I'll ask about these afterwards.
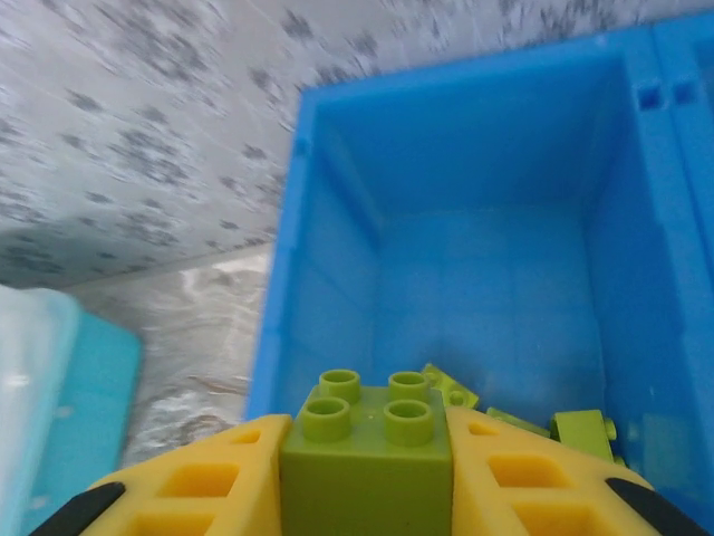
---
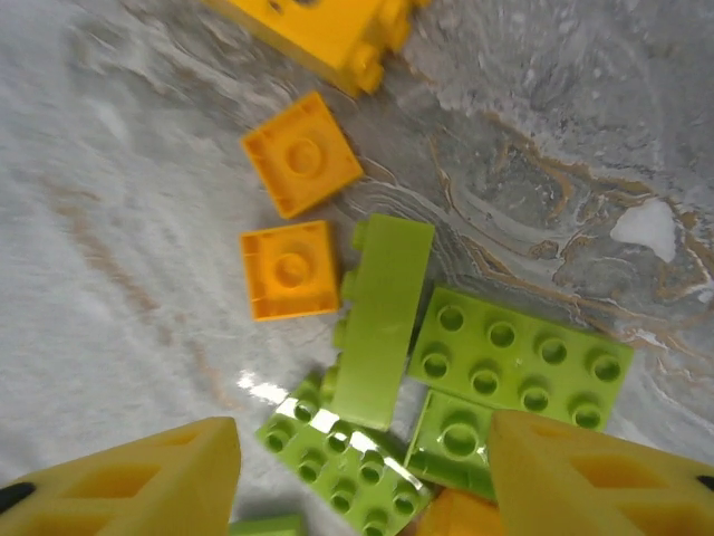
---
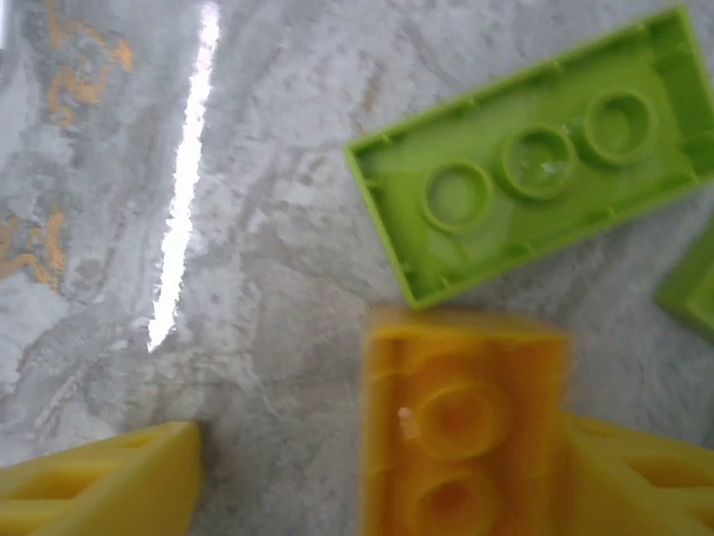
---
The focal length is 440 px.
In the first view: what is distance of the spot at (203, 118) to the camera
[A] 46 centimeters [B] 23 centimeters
[B]
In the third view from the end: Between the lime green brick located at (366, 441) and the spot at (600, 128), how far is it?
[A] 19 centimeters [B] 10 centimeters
[A]
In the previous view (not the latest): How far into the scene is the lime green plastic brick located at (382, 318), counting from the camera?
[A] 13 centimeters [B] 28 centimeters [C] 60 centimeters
[A]
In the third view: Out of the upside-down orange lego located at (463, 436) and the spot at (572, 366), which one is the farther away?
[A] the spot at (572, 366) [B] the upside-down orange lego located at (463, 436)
[A]
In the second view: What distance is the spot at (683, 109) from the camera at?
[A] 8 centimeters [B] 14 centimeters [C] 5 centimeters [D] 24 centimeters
[B]
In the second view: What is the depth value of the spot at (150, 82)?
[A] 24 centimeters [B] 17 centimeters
[B]
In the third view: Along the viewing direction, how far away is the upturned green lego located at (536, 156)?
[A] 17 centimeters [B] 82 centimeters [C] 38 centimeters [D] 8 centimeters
[D]
